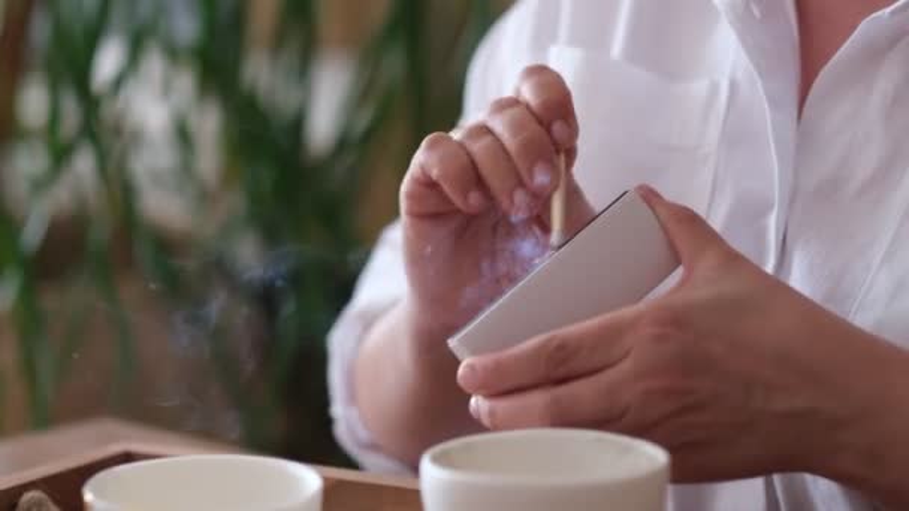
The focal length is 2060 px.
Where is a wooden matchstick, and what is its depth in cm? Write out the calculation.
Pixel: (558, 208)
Edges: (555, 247), (562, 153)
Apparent span = √((562 − 555)² + (247 − 153)²) = 94 px
Actual span ≈ 3.8 cm
Depth = focal length × actual span ÷ apparent span = 2060 × 3.8 ÷ 94 = 83.3 cm
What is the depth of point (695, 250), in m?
0.763
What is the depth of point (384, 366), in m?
1.033
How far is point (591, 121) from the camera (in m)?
1.028
